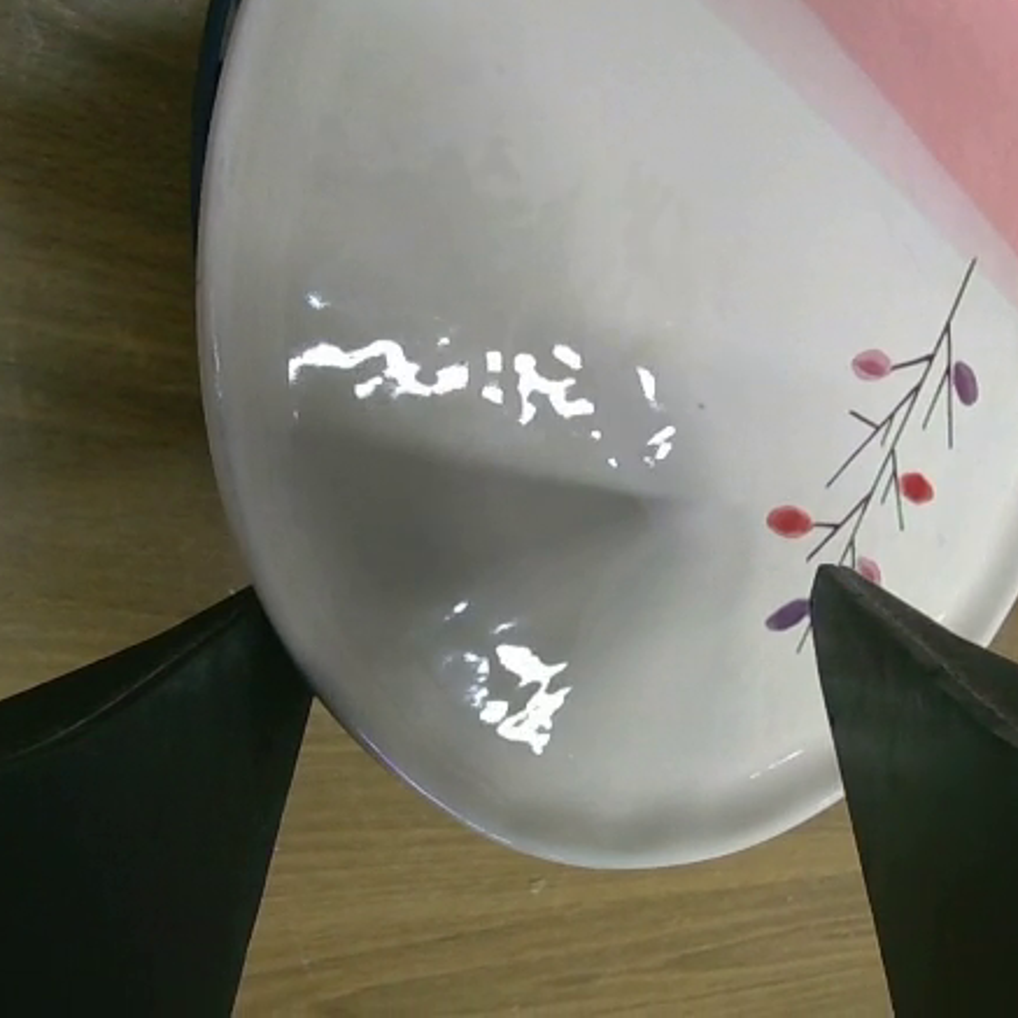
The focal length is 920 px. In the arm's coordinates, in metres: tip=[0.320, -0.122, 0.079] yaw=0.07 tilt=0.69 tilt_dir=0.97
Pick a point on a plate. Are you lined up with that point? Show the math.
Plate: at (660, 248)
Spot straight below the gripper: (566, 583)
Offset right in the image ≈ 0.023 m
Offset up in the image ≈ 0.052 m
Image right, in the arm's axes = (cos(yaw), sin(yaw)) = (cos(0.07), sin(0.07)) = (0.998, 0.070)
Image up, in the arm's axes = (-sin(yaw), cos(yaw)) = (-0.070, 0.998)
Move = offset right · image right + offset up · image up = 0.023 · (0.998, 0.070) + 0.052 · (-0.070, 0.998) = (0.019, 0.054) m
New position = tip + move = (0.320, -0.122) + (0.019, 0.054) = (0.339, -0.068) m
Distance to move = √(0.019² + 0.054²) = 0.057 m
Lined up (within 0.02 m)? 0.057 ≥ 0.02, so no
